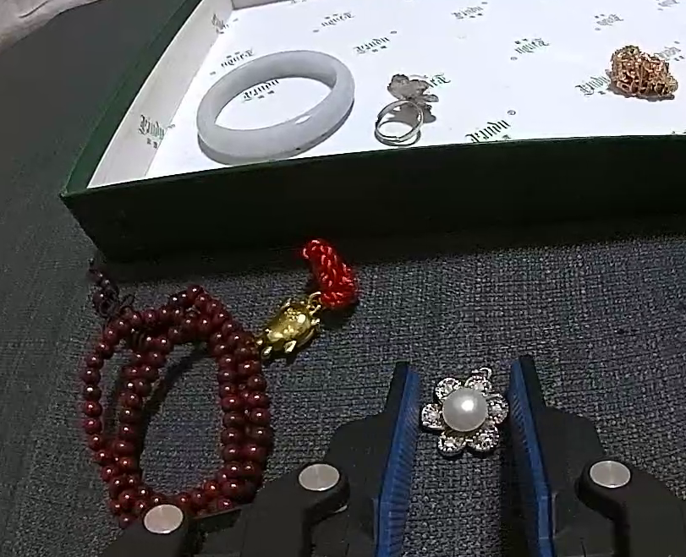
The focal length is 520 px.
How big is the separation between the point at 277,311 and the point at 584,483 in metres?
0.10

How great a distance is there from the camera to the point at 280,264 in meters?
0.16

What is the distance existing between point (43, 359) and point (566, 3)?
0.30 metres

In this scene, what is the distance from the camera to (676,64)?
19.3cm

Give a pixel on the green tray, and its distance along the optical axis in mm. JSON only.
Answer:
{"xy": [493, 190], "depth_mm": 139}

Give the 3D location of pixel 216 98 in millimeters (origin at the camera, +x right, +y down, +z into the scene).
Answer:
(-60, -78, 218)

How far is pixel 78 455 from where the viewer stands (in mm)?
136

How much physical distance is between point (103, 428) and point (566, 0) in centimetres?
29.9

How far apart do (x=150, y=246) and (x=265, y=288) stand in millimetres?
44

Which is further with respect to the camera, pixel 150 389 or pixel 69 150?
pixel 69 150

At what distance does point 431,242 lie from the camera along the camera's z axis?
0.16 metres

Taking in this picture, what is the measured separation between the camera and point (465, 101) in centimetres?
19.5

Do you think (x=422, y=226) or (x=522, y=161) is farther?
(x=422, y=226)

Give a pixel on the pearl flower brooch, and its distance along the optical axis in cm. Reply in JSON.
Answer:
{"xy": [463, 421], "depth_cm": 11.8}

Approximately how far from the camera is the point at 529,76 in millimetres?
200

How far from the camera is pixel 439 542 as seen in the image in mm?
106

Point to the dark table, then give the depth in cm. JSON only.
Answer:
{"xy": [628, 292], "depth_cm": 13.3}

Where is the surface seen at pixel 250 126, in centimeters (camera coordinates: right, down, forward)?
(-4.1, -6.2, 21.0)

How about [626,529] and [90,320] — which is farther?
[90,320]

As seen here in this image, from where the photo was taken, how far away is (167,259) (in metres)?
0.17
